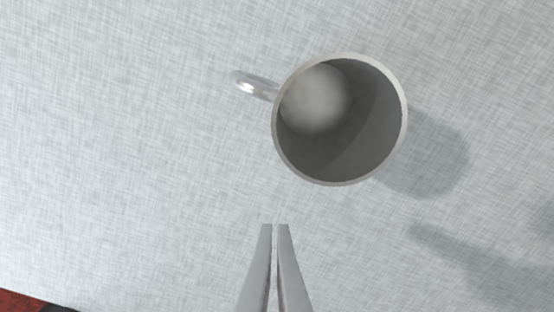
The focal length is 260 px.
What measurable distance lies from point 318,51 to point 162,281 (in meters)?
0.323

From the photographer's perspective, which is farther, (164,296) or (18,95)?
(164,296)

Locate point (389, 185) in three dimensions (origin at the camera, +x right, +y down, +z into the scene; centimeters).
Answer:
(12.0, 3.2, 28.3)

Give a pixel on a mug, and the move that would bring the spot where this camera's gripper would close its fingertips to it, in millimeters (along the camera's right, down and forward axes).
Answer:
(332, 116), offset (56, -81, 122)

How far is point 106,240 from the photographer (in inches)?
12.32

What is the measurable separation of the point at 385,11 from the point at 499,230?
270 millimetres

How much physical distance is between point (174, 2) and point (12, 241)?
339mm

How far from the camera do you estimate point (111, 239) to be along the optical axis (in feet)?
1.025

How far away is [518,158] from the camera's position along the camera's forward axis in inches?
10.64

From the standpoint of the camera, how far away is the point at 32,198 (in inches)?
11.72

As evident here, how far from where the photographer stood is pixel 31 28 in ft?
0.794

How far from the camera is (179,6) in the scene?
0.234m

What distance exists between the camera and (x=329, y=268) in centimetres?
31.8

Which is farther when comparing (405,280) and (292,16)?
(405,280)

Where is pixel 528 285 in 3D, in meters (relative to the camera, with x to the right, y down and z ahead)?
(0.305, 0.157, 0.320)

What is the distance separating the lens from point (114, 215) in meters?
0.302

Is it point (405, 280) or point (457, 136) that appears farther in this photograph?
point (405, 280)

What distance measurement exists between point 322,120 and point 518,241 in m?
0.270
